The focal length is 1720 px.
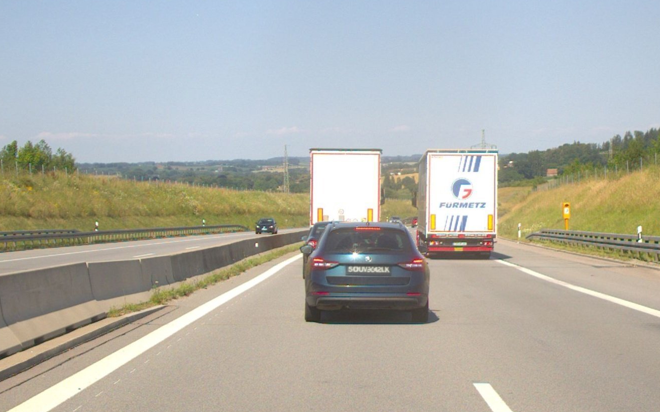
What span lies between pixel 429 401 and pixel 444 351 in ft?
17.4

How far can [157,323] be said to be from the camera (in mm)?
23725

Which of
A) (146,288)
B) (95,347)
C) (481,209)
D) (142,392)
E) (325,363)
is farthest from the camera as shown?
(481,209)

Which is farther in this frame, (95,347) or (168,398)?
(95,347)

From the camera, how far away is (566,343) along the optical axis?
20.9 metres

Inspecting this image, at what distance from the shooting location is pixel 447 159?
60.4m

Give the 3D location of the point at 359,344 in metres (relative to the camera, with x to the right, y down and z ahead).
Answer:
(0.35, 1.62, 20.23)

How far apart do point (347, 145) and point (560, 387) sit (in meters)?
46.0

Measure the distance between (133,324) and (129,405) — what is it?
936 centimetres

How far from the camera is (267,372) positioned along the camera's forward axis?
54.5 feet

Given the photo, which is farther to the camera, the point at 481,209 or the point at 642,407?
the point at 481,209

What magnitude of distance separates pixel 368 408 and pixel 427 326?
32.7 feet

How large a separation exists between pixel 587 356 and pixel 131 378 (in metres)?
5.57

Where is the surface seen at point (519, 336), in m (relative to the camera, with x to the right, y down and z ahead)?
(2.41, 1.66, 21.82)

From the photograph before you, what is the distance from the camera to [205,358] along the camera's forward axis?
1817cm

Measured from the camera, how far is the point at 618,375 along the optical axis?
16.6 metres

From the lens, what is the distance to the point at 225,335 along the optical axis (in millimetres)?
21793

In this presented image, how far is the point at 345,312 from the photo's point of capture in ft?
75.5

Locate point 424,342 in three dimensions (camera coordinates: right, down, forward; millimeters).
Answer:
(1149, 1645, 20851)

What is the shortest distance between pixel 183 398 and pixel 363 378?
2.28 meters

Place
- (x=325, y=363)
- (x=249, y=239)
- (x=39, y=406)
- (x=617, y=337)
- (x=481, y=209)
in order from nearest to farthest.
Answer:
(x=39, y=406), (x=325, y=363), (x=617, y=337), (x=249, y=239), (x=481, y=209)

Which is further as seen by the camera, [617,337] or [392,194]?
[392,194]

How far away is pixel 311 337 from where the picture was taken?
21.2m
